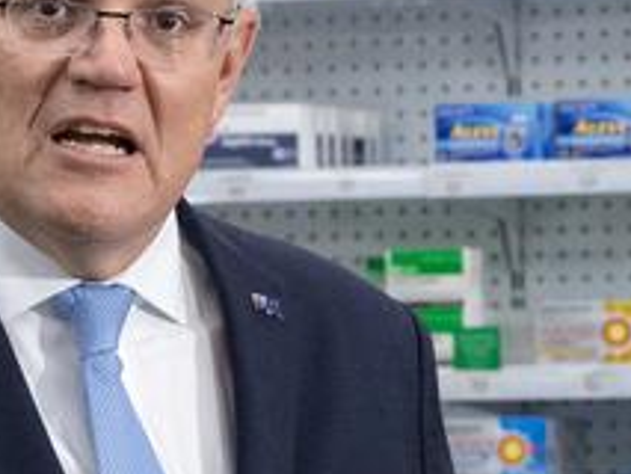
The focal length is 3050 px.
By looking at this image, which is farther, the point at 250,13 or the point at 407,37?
the point at 407,37

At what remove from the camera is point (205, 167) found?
623 centimetres

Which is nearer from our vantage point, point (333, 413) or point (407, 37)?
point (333, 413)

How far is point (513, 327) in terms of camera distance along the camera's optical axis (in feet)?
21.1

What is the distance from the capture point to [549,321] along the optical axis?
20.6 ft

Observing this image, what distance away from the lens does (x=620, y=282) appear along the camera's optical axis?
669 cm

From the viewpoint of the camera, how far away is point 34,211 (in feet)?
6.79

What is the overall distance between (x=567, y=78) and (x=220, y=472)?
4.60 m

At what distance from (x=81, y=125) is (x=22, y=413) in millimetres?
197

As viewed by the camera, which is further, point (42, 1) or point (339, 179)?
point (339, 179)

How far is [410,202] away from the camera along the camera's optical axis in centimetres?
678

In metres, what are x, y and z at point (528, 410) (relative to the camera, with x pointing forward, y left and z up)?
(6.63, -0.46, -0.37)

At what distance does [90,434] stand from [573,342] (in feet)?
13.8

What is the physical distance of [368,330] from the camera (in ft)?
7.52

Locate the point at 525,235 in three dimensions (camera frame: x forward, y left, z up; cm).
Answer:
(672, -46, 0)

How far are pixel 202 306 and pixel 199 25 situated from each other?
251 mm

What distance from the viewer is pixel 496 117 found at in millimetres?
6162

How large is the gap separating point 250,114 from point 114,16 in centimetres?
416

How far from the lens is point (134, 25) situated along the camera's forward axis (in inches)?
81.1

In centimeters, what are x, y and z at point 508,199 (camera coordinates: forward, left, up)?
(667, -42, 8)

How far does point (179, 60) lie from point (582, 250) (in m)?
4.69
